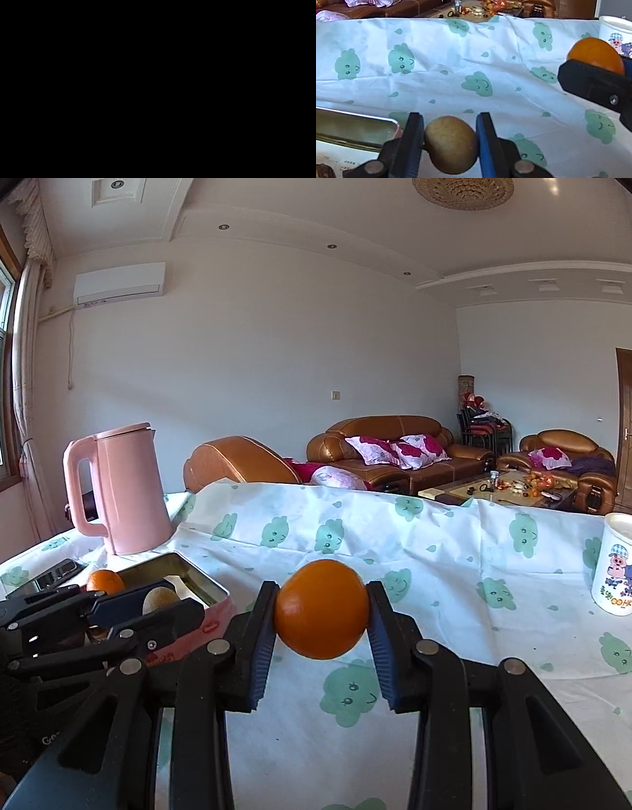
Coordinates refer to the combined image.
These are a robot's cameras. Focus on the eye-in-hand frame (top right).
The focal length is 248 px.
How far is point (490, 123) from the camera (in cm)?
10.6
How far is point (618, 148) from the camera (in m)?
0.218
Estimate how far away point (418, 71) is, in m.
0.395
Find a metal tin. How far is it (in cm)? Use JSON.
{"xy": [335, 125], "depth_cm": 22.3}
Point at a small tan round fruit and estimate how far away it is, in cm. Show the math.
Location: (451, 143)
Endpoints: (429, 156), (474, 132)
Size in pixels = sqrt((474 - 429)**2 + (156 - 132)**2) = 51 px
Physical size ~ 2.2 cm
Depth = focal length * physical size / size in pixels = 248 * 2.2 / 51 = 10.7 cm
